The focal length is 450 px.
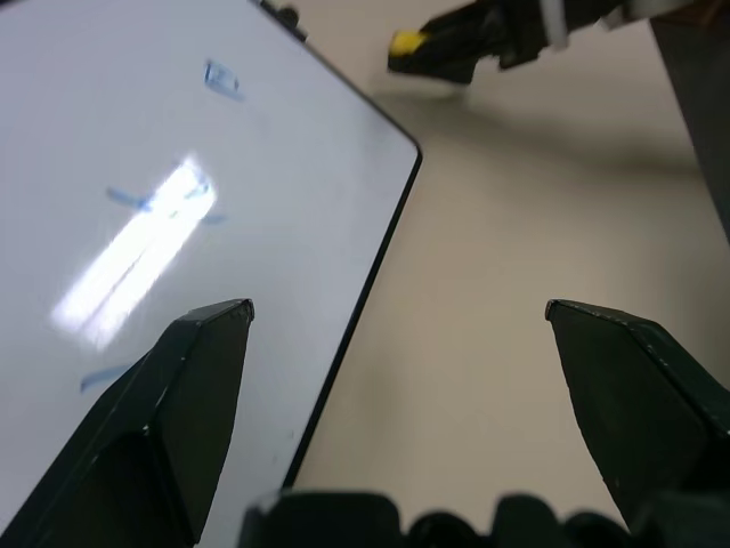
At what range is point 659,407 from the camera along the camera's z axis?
2.63 inches

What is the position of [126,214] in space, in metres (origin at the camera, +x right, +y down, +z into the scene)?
(-0.098, -0.025, 0.183)

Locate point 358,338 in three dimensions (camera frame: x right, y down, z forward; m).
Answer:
(-0.003, 0.032, 0.228)

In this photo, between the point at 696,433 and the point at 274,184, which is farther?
the point at 274,184

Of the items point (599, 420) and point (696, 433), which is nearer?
point (696, 433)

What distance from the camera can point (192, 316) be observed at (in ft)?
0.266

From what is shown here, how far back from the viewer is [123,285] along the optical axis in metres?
0.172

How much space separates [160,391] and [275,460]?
126mm

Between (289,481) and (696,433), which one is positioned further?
(289,481)

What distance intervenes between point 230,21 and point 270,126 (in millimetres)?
70

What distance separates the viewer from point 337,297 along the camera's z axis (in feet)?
0.737

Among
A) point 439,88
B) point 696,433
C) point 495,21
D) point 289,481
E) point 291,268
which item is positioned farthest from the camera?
point 439,88

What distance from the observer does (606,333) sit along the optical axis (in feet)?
0.266

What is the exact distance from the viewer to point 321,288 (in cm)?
22.2

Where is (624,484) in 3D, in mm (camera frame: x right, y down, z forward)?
(43, 35, 74)

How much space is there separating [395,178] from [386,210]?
0.029 metres

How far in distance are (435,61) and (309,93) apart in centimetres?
10.6

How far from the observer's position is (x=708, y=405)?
0.198 feet

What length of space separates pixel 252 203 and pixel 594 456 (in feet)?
0.595

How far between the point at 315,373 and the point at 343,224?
8.7 centimetres

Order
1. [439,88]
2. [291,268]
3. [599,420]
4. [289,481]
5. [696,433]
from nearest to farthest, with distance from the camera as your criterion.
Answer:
[696,433] → [599,420] → [289,481] → [291,268] → [439,88]

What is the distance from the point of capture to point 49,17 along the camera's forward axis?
0.196 metres

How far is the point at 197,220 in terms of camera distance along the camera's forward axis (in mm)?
199
